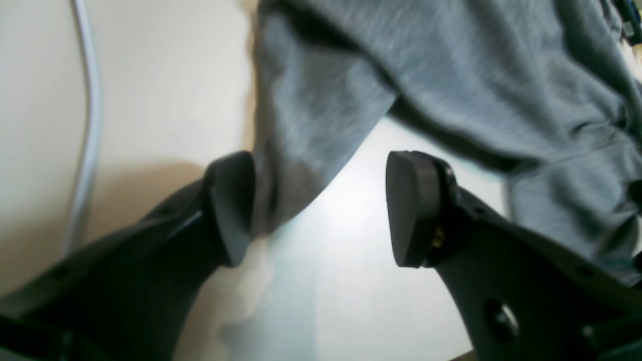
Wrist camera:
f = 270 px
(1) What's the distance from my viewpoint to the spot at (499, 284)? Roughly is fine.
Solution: Around 0.07 m.
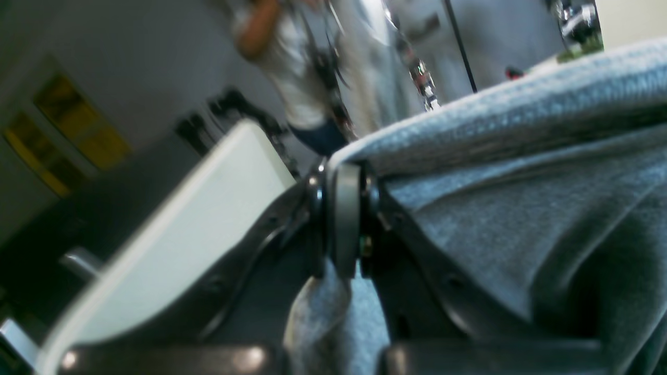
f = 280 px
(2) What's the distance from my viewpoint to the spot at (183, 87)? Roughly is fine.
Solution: Around 2.75 m.
